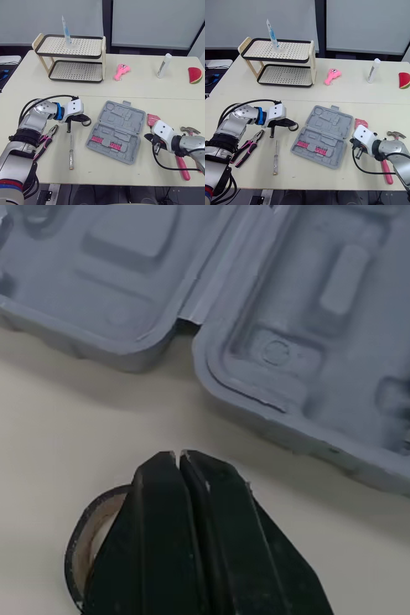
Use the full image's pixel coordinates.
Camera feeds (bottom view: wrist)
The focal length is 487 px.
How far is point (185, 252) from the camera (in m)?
0.160
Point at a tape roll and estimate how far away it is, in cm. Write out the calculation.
Location: (87, 540)
Endpoints: (69, 591), (109, 490)
Apparent size = √((109 − 69)² + (591 − 490)²) = 109 px
Real size ≈ 2.9 cm
Depth = focal length × real size ÷ apparent size = 487 × 2.9 ÷ 109 = 13.0 cm
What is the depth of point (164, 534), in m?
0.066
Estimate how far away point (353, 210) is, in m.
0.160
